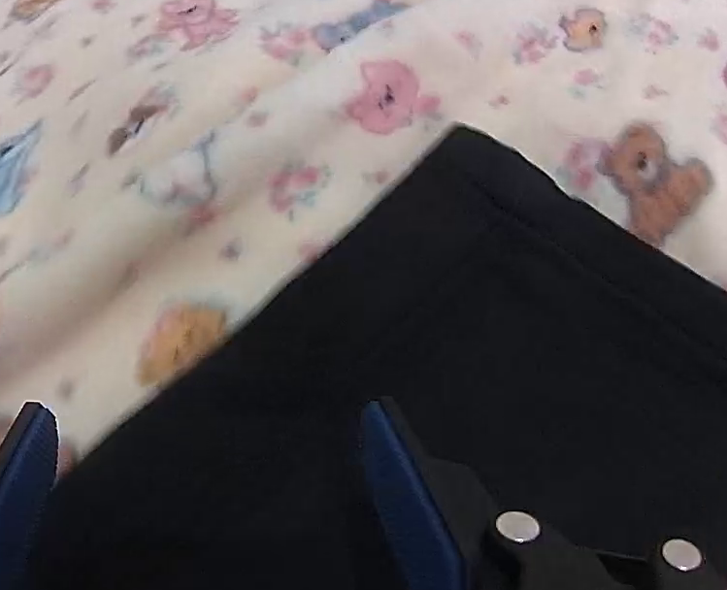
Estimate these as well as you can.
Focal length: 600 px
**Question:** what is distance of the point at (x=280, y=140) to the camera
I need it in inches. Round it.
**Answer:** ~7 inches

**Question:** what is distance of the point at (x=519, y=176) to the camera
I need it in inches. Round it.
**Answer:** ~7 inches

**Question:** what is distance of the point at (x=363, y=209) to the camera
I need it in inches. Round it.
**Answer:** ~7 inches

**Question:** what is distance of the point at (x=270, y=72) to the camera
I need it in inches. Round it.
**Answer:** ~8 inches

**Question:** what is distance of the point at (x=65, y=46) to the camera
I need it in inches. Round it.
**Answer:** ~9 inches

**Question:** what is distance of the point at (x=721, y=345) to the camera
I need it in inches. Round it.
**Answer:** ~6 inches

